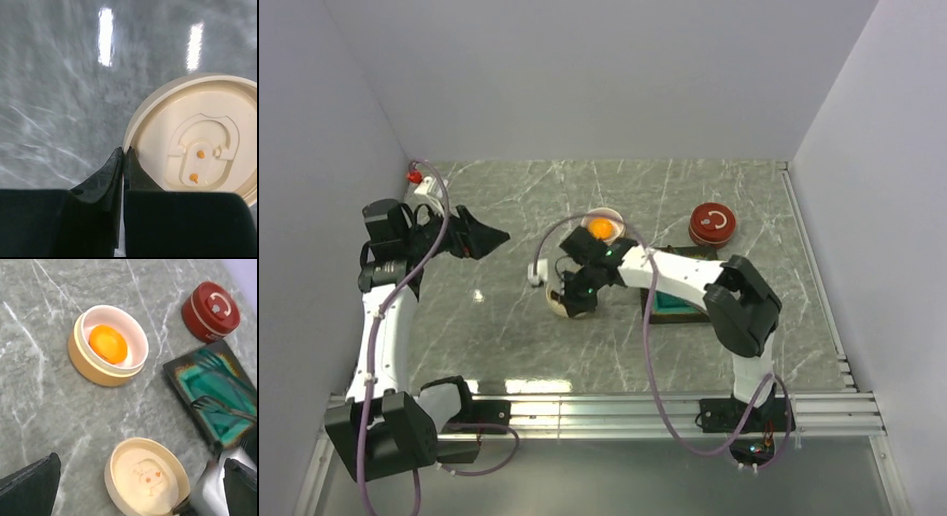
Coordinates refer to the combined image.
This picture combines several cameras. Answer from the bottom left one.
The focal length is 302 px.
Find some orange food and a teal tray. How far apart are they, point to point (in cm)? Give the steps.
Orange food: at (108, 343), depth: about 44.6 cm
Teal tray: at (209, 374), depth: about 59.7 cm
Gap across the image: about 18.0 cm
Depth gap = 59.7 - 44.6 = 15.1 cm
Straight-line distance = sqrt(gap across the image^2 + depth gap^2) = sqrt(18.0^2 + 15.1^2) = 23.5 cm
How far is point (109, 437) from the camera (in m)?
0.440
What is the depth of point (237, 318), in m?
0.642
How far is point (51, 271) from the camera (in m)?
0.490
